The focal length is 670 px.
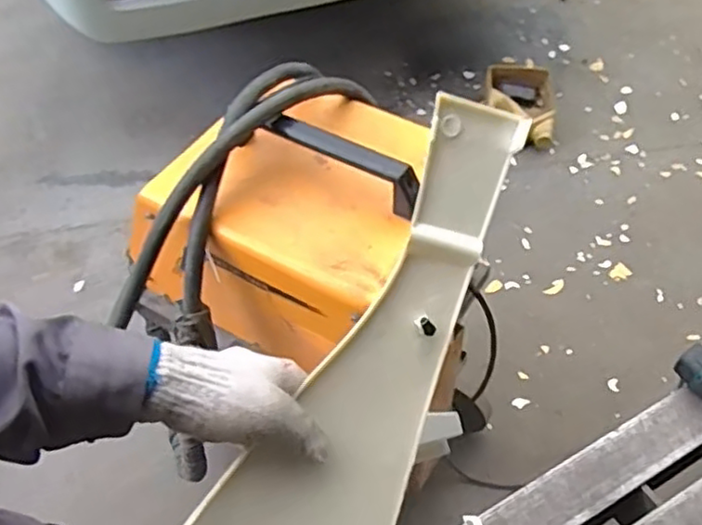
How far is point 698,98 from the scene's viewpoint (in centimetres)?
215.4

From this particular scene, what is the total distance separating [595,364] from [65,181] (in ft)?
5.191

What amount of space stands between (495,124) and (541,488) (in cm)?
57.7

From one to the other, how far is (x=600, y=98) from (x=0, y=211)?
185.9cm

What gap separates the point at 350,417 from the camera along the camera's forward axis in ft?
1.559

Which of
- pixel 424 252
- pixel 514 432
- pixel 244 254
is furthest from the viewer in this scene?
pixel 514 432

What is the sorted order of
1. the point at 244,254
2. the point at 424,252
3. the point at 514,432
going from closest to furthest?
the point at 424,252
the point at 244,254
the point at 514,432

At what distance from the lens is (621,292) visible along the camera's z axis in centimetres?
169.6

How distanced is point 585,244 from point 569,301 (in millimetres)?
200

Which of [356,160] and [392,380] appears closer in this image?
[392,380]

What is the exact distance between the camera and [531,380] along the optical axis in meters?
1.566

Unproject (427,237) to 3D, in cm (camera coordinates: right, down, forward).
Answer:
(5.4, -1.5, 46.3)

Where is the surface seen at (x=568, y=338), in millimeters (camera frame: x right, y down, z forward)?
(545, 191, 1624)

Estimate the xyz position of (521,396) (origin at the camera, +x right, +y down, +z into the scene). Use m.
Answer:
(0.405, 0.319, 1.533)

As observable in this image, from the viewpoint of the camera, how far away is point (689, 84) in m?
2.190

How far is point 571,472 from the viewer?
86.2cm

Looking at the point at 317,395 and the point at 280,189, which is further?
the point at 280,189

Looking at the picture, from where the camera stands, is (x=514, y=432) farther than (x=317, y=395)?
Yes

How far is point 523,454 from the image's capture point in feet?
4.756

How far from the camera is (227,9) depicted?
182.7 centimetres

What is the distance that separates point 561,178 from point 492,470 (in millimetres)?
949

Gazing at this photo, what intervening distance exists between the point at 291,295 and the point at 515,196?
1.288 m

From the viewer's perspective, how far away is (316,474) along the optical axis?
469mm
